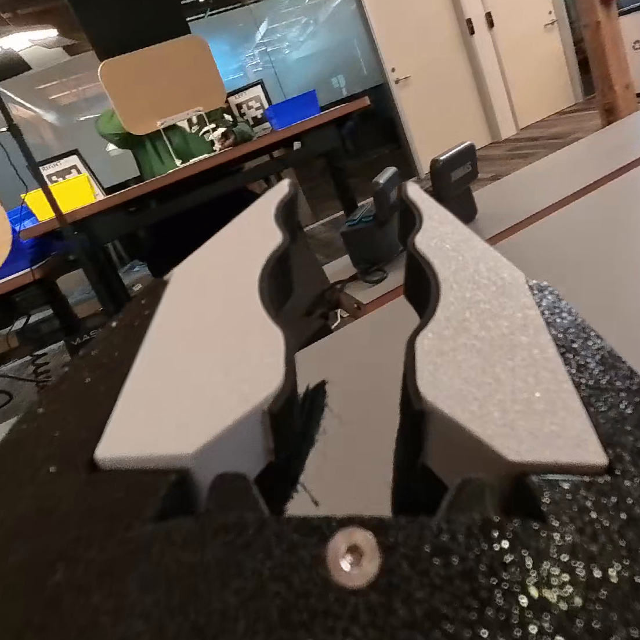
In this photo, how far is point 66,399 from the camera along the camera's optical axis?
76 millimetres

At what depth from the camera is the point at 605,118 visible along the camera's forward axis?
3.191m

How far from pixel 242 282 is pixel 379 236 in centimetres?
40.4

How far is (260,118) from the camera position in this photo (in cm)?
242.6

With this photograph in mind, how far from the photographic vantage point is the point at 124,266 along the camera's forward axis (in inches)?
90.93

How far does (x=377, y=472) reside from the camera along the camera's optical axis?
25.0 cm

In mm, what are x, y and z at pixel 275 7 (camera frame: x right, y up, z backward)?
(-361, 2537, -3407)

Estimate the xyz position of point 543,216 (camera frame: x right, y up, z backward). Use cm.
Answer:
(22.7, 10.7, -44.8)

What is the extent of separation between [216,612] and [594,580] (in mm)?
38

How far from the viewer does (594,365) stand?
0.077 m

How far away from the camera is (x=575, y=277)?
1.078ft

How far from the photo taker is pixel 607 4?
9.184 feet

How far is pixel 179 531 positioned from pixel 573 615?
0.041 m

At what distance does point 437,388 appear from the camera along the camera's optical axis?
7.5cm

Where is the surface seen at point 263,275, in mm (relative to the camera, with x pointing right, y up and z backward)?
(-11, 10, -96)
